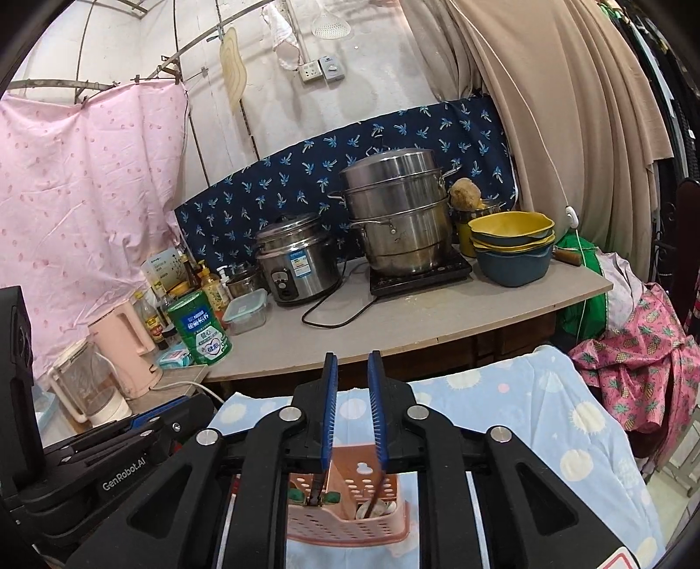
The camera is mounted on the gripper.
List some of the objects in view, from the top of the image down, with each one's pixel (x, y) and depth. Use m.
silver rice cooker: [296, 256], 0.789 m
blue plastic basin: [518, 269], 0.549 m
clear plastic container: [246, 313], 0.764 m
pink electric kettle: [120, 335], 0.504 m

